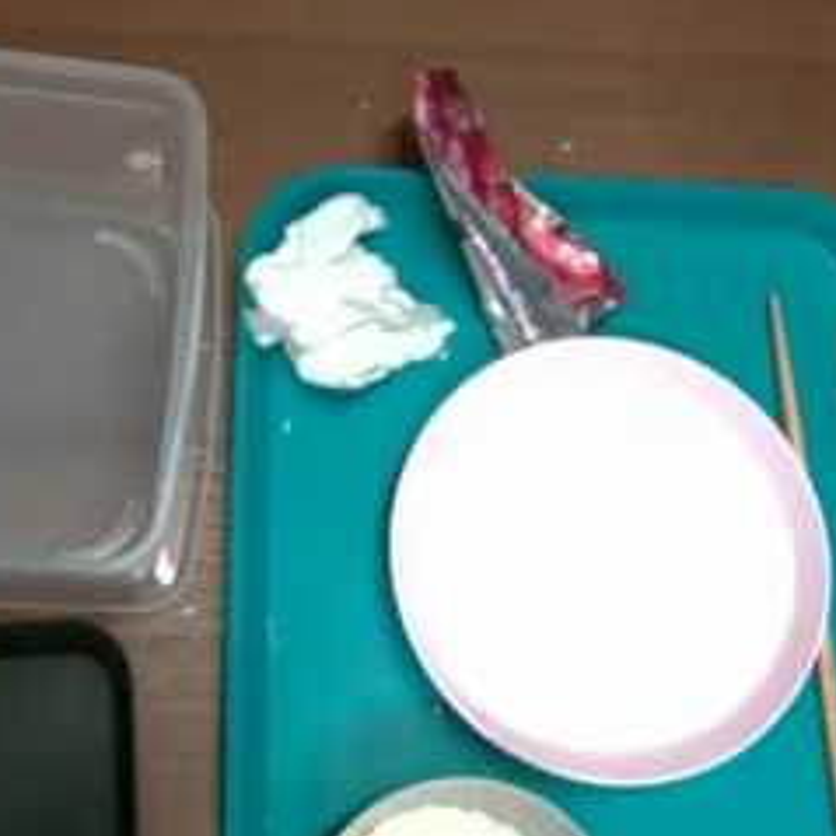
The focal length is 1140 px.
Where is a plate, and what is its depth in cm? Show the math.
Location: (613, 557)
Edges: (610, 341), (610, 785)
Size in pixels = 785 - 341 = 444 px
True size ≈ 18.4 cm
Depth = focal length × true size / size in pixels = 1140 × 18.4 / 444 = 47.2 cm
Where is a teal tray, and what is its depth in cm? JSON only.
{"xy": [295, 732], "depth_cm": 45.9}
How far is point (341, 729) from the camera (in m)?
0.461
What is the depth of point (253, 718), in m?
0.454
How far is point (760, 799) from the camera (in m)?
0.471
